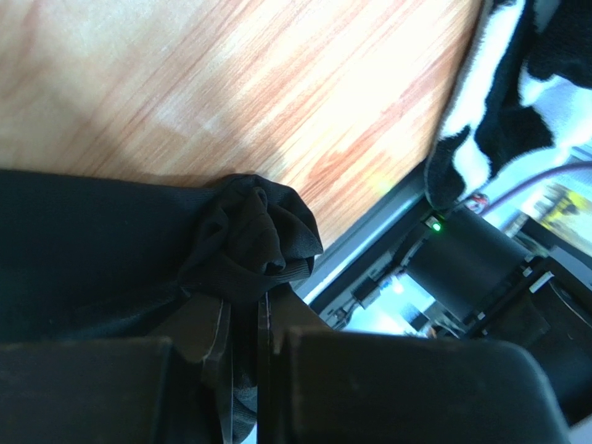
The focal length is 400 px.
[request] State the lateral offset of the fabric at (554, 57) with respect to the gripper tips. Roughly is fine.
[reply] right by 0.13m
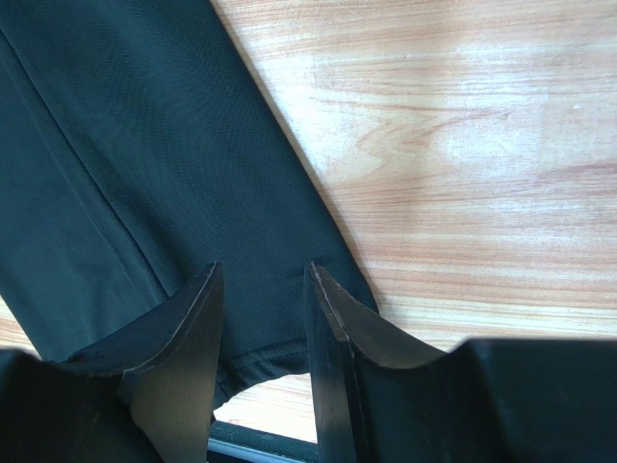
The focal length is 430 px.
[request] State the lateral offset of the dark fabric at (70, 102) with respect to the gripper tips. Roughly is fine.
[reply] left by 0.10m
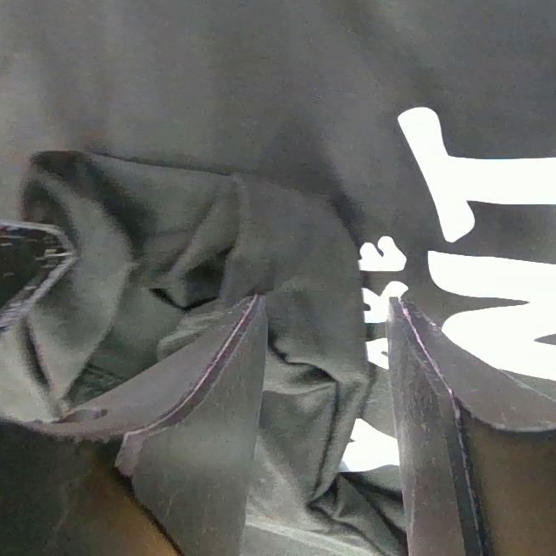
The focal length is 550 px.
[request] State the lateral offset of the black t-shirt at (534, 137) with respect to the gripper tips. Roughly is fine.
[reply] right by 0.05m
